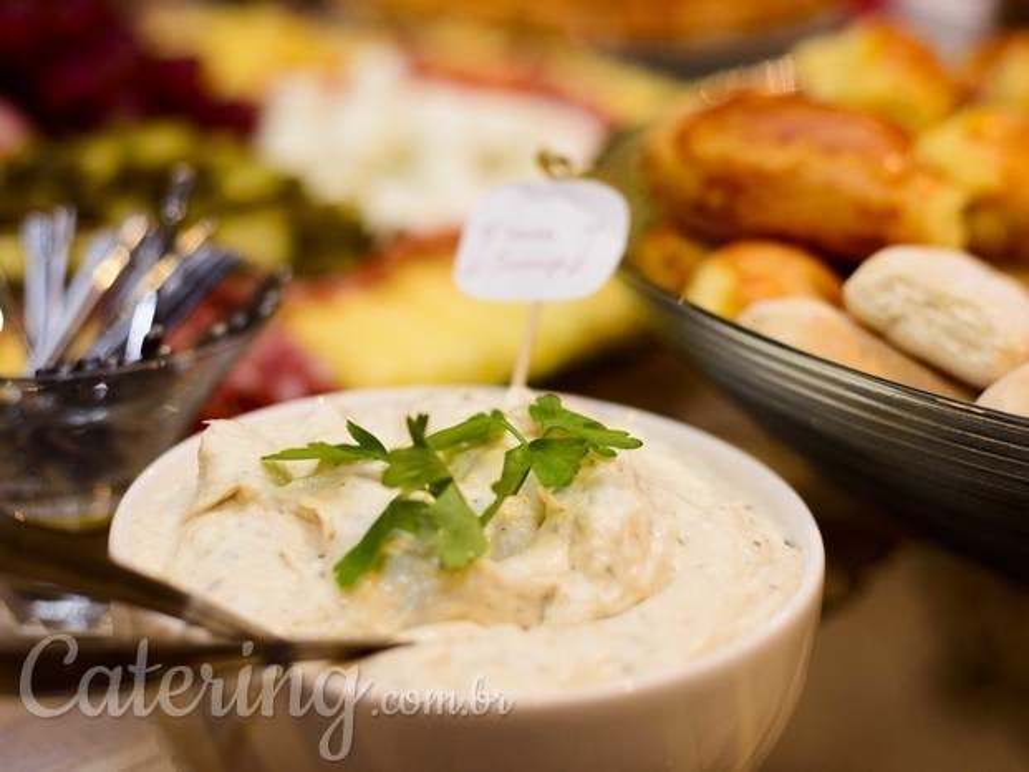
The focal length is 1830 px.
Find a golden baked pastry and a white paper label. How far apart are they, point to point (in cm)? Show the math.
Golden baked pastry: at (797, 178), depth ≈ 39.2 cm
White paper label: at (542, 241), depth ≈ 37.1 cm
Difference in the image plane ≈ 5.7 cm
Depth difference = 39.2 − 37.1 = 2.1 cm
Distance = √(difference in the image plane² + depth difference²) = √(5.7² + 2.1²) = 6.1 cm
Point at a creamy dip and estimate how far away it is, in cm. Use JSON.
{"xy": [507, 603], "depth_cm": 29.1}
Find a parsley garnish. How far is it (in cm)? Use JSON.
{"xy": [439, 487], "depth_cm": 29.9}
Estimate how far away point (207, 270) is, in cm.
42.5
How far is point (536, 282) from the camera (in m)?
0.365
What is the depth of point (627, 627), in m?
0.290
